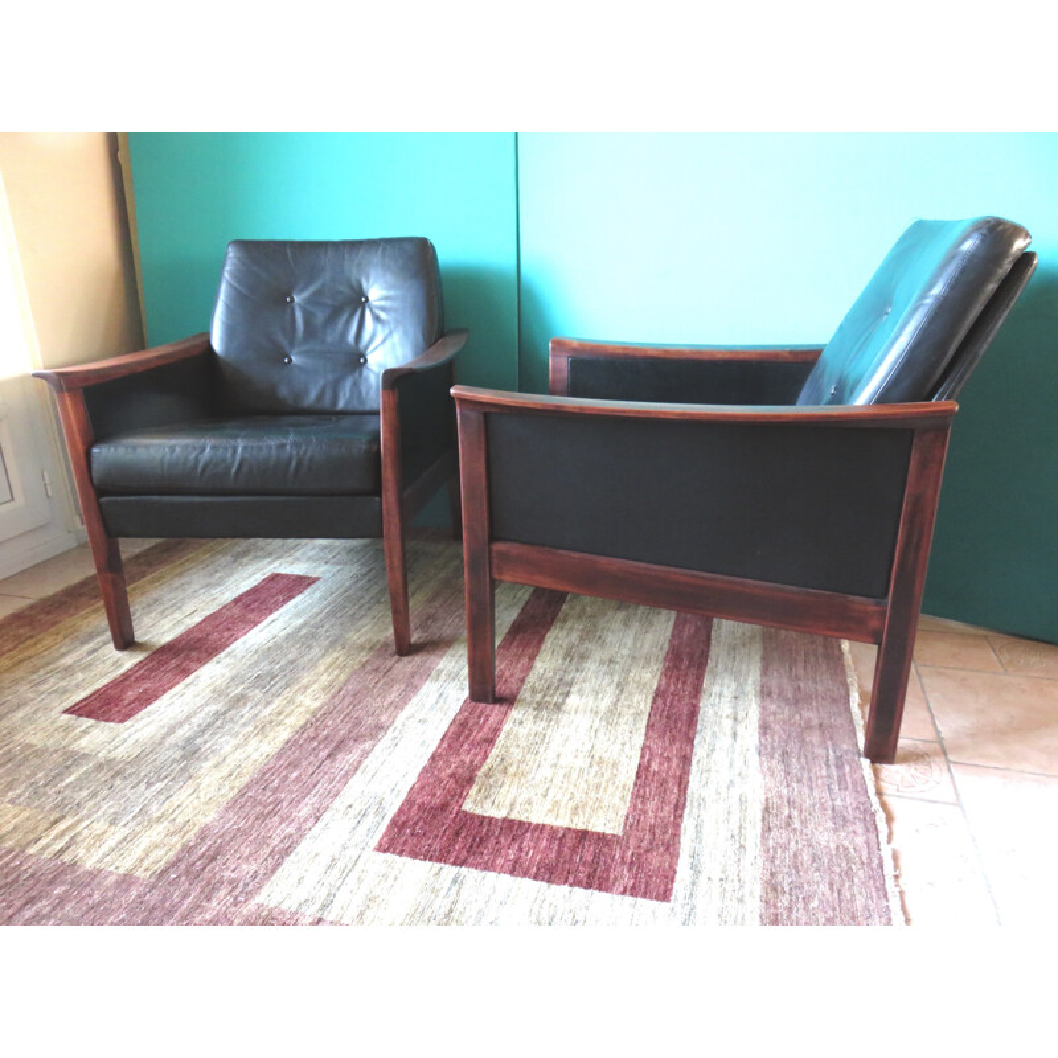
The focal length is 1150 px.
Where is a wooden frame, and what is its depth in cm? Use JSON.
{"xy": [706, 585], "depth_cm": 169.1}
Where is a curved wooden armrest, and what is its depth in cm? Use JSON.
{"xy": [709, 414], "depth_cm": 155.9}
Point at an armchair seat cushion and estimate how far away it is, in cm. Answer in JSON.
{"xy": [245, 456], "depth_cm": 192.8}
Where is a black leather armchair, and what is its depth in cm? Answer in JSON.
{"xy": [746, 463], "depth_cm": 160.8}
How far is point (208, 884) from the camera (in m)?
1.489
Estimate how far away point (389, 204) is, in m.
2.432
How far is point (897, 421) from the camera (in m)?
1.503
